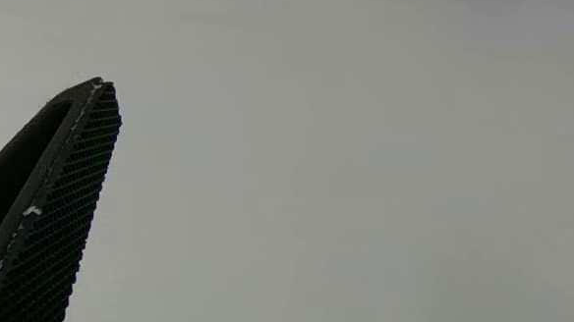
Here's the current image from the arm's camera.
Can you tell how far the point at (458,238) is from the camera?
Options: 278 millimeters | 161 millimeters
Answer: 278 millimeters
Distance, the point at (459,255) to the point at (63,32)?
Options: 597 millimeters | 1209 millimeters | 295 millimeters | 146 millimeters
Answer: 295 millimeters
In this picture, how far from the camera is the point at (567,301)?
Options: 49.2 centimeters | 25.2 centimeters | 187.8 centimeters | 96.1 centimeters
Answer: 25.2 centimeters
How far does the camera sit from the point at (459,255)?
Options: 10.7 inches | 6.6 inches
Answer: 10.7 inches
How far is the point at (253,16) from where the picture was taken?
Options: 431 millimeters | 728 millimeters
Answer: 431 millimeters
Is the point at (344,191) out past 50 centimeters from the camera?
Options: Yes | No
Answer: No
